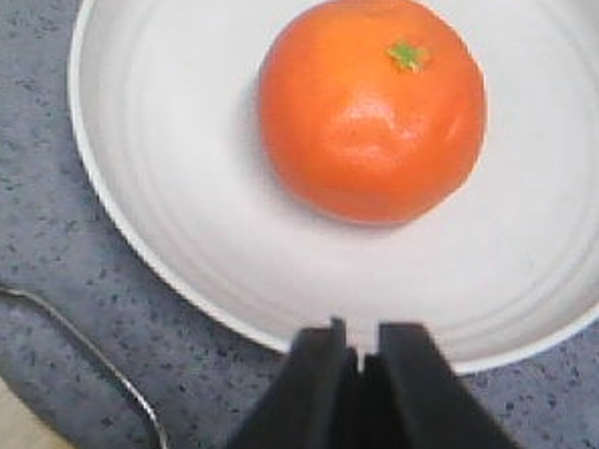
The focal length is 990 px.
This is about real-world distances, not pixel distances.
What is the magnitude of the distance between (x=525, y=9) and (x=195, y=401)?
0.630 ft

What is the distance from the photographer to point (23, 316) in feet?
0.968

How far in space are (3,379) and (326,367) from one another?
19.5 cm

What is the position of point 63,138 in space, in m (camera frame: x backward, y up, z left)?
(-0.326, 0.028, 0.076)

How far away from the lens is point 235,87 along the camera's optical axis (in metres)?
0.342

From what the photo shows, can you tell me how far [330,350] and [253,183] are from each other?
0.705 feet

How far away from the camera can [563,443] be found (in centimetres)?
30.1

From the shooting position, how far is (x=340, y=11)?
293 mm

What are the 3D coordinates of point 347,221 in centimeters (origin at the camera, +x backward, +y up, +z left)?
(-32.5, 0.1, -1.6)

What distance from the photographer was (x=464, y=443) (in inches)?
3.57

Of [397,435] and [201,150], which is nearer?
[397,435]

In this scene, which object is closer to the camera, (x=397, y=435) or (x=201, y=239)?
(x=397, y=435)

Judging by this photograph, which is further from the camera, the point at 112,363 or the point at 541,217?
the point at 541,217

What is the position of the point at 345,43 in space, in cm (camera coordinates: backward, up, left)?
(-28.4, 5.2, -1.3)

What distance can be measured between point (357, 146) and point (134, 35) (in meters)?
0.099

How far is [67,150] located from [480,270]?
0.139 meters

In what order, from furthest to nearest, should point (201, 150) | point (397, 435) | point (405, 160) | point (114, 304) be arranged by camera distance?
1. point (201, 150)
2. point (114, 304)
3. point (405, 160)
4. point (397, 435)

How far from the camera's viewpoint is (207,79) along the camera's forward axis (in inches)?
13.44

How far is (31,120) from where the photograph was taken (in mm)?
327

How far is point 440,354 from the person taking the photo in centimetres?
11.3

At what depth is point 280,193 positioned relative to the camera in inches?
12.86

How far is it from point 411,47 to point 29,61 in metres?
0.133

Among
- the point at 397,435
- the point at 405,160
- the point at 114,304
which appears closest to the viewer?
the point at 397,435
